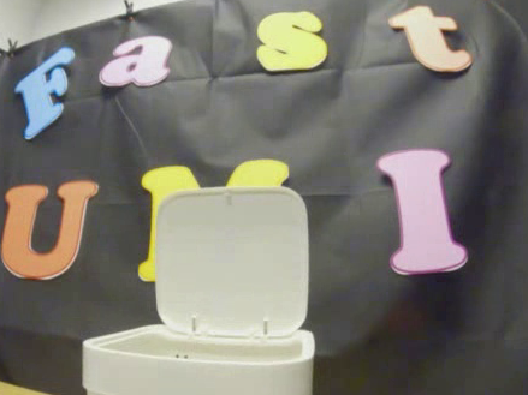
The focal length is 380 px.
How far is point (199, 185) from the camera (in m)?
0.87
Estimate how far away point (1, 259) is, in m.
0.96
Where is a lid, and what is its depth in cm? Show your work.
Location: (233, 238)
Edge pixels: (155, 262), (308, 262)
Span in the image = 308 - 155 = 153 px
Physical span: about 19.4 cm
Depth = focal length * physical span / span in the image = 380 * 19.4 / 153 = 48.2 cm
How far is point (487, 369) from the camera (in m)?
0.62
